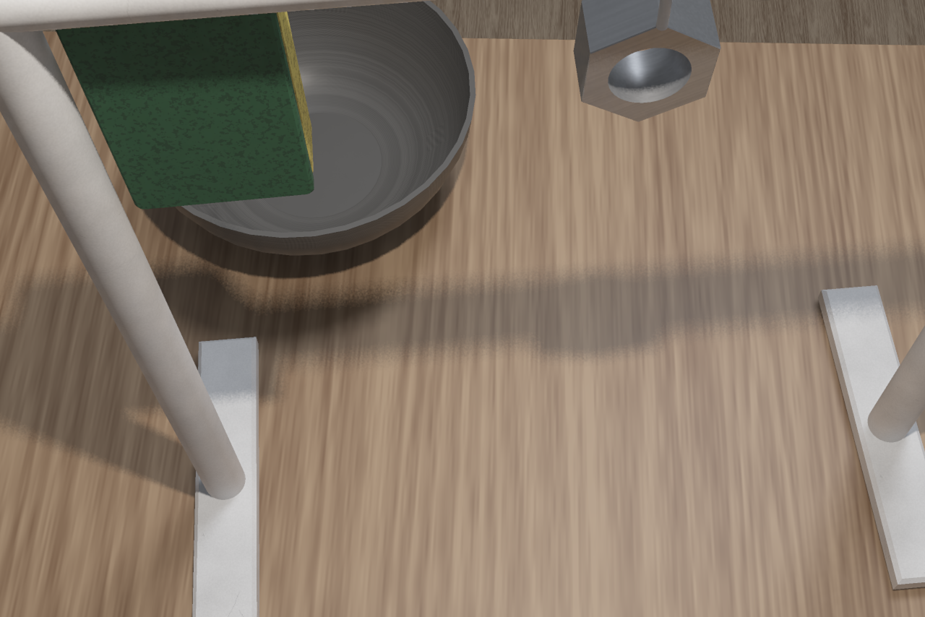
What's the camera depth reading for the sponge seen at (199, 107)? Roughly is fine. 14 in
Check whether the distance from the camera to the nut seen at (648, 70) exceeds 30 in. no
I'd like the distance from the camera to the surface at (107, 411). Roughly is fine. 26 in
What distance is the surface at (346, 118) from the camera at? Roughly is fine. 29 in
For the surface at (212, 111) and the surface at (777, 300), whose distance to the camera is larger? the surface at (777, 300)
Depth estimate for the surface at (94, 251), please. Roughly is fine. 16 in
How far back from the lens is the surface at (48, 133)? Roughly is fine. 14 in
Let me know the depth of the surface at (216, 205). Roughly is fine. 27 in
